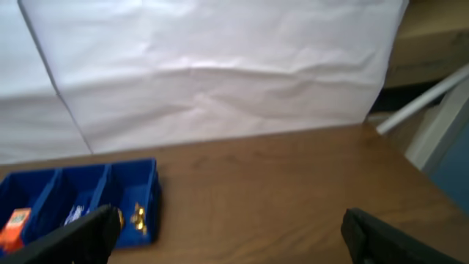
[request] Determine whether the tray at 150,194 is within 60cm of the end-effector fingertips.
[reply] yes
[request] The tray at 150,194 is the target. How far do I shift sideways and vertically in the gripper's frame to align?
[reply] left: 16.0cm, down: 23.8cm
